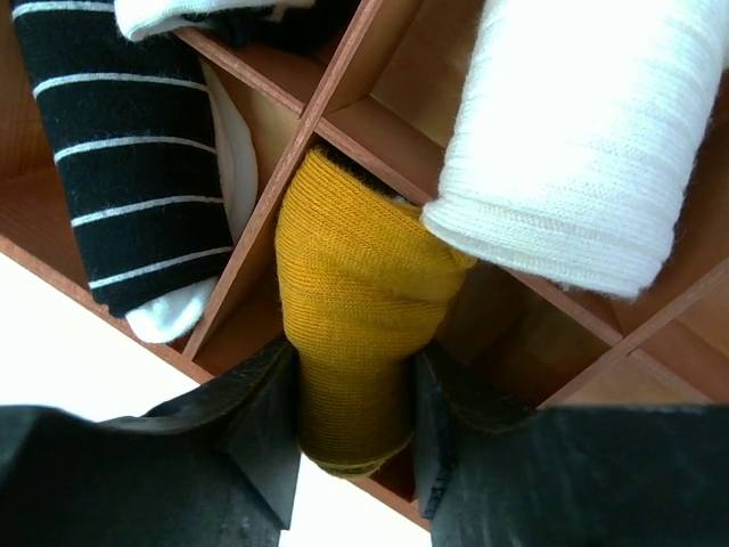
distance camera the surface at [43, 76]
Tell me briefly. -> 4 inches, roughly.
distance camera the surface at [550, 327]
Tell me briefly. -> 5 inches, roughly.
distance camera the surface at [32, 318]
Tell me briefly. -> 9 inches, roughly.
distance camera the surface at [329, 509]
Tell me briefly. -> 9 inches, roughly.
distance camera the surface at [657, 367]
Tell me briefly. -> 4 inches, roughly.
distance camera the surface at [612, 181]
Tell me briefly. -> 3 inches, roughly.
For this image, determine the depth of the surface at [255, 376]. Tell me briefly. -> Somewhere near 4 inches.
